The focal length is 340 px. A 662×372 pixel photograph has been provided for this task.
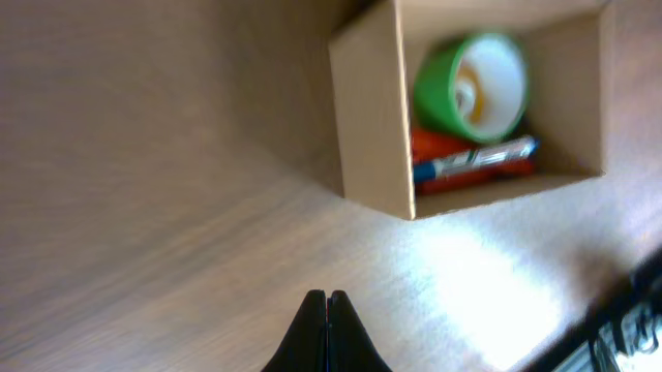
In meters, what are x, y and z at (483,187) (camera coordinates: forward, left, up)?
(0.305, -0.138, 0.000)

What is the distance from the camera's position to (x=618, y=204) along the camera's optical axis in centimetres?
45.2

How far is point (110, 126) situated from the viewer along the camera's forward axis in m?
0.236

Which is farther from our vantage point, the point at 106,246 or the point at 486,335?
the point at 486,335

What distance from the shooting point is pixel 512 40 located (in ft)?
1.064

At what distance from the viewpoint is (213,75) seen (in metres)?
0.257

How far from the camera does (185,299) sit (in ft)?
0.869

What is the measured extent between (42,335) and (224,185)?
0.529 feet

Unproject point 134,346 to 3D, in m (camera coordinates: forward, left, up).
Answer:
(0.255, 0.151, -0.122)

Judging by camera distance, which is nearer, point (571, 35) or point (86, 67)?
point (86, 67)

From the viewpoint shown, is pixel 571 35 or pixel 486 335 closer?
pixel 571 35

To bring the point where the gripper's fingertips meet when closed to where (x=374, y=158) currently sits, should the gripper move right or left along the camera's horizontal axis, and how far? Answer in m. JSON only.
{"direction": "right", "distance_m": 0.032}

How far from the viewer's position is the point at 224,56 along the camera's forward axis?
10.18 inches

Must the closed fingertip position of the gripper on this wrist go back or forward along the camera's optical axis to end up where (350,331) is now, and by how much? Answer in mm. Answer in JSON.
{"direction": "back", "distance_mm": 27}

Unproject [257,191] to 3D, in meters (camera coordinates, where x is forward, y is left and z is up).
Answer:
(0.277, 0.062, -0.004)

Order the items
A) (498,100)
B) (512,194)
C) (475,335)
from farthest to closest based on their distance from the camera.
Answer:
1. (475,335)
2. (498,100)
3. (512,194)

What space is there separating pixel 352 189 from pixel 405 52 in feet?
0.449

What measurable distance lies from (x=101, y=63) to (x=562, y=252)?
20.40 inches

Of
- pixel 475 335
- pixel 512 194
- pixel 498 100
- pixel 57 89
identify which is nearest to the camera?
pixel 57 89

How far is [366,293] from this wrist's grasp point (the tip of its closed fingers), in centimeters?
24.2

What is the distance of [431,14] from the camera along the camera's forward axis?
0.831 ft

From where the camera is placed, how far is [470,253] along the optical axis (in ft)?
1.199

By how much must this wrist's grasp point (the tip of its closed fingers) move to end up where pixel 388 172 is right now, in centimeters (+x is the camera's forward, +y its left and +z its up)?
(13.1, -3.9, 4.4)

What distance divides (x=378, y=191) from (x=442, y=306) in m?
0.189

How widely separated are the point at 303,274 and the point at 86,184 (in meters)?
0.180

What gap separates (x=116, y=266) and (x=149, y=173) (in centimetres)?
7.3

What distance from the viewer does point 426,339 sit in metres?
0.356
